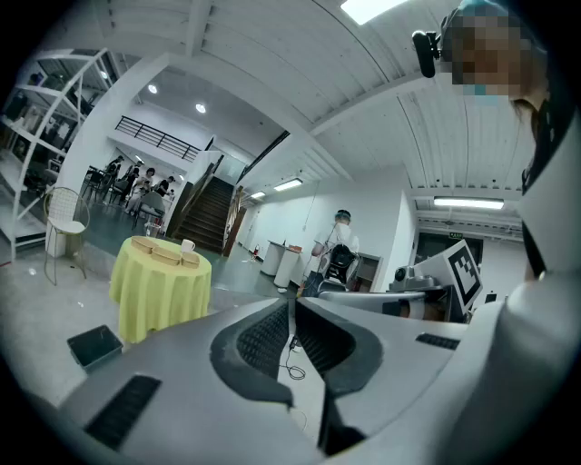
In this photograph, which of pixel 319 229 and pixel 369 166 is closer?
pixel 369 166

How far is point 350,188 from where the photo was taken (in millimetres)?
2431

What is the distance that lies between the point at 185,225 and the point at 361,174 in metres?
4.117

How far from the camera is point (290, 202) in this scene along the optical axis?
4.004 m

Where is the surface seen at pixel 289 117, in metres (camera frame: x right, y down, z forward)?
(-0.022, -1.502, 1.509)

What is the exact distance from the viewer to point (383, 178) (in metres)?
1.926

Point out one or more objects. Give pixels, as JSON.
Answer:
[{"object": "bin", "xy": [93, 345]}, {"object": "table", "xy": [160, 291]}]

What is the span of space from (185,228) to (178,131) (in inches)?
227.22

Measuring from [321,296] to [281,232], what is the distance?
3.758 m

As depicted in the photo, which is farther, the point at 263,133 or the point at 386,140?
the point at 263,133

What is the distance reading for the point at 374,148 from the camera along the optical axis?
1718 mm

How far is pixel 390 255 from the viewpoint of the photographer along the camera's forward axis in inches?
60.87

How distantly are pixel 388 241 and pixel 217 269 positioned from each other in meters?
2.603

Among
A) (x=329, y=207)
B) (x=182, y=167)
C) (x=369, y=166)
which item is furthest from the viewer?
(x=182, y=167)

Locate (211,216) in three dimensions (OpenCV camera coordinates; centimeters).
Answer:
(-242.6, -43.9, 382.1)

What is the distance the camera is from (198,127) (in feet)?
16.757

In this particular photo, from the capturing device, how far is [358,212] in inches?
84.92

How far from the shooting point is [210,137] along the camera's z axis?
221.42 inches
